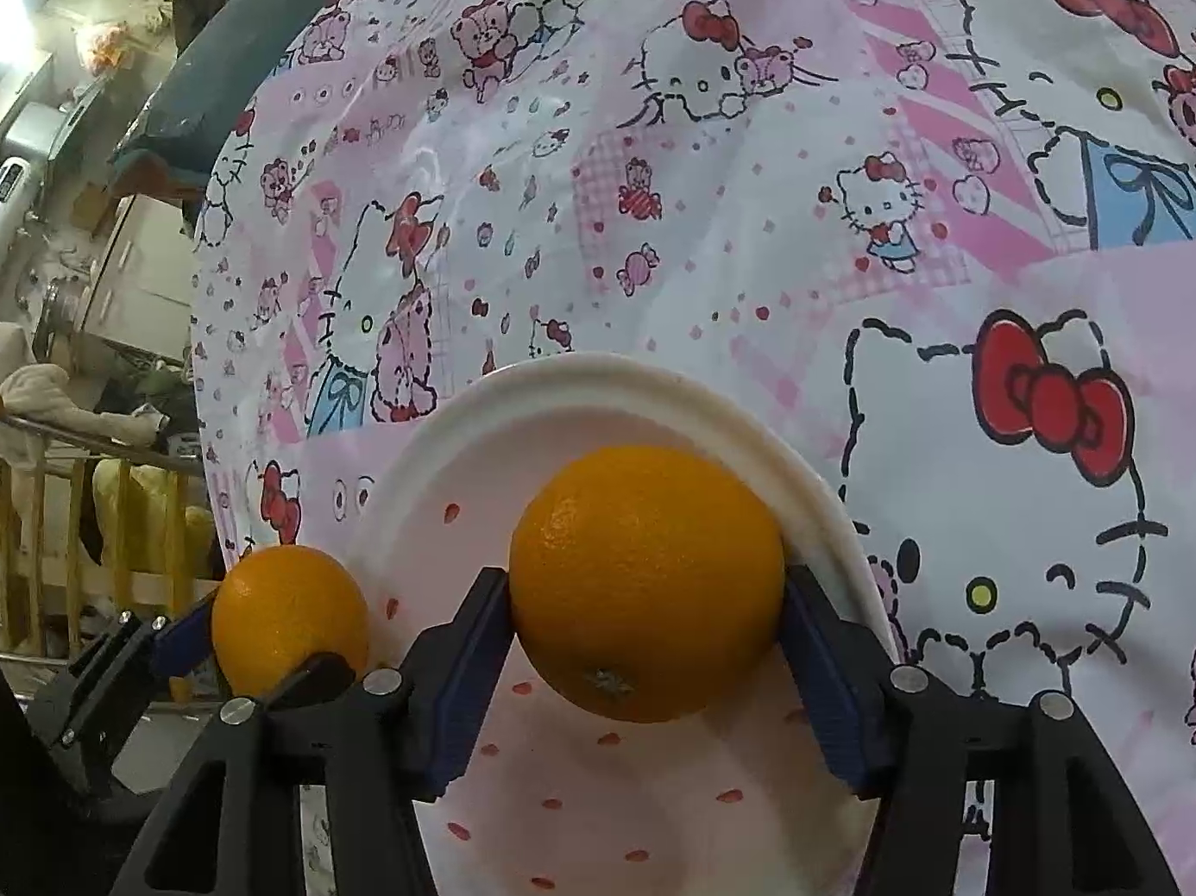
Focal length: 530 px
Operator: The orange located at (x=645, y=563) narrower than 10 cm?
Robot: yes
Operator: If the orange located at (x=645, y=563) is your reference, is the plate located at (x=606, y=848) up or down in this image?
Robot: down
